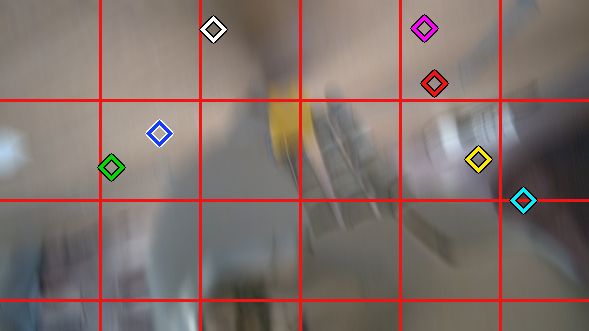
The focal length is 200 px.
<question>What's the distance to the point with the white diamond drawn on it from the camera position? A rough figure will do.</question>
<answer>Roughly 14cm from the viewpoint.</answer>
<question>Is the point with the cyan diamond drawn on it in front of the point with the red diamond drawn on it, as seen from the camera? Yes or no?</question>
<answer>no</answer>
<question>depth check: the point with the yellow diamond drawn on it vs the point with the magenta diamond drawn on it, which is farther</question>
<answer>The more distant is the point with the yellow diamond drawn on it.</answer>
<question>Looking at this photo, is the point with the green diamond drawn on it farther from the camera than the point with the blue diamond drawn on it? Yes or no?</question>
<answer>yes</answer>
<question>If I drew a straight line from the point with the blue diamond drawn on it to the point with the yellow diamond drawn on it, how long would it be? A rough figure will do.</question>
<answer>~65cm</answer>
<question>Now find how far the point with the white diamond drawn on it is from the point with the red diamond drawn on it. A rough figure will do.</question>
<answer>I get 28cm.</answer>
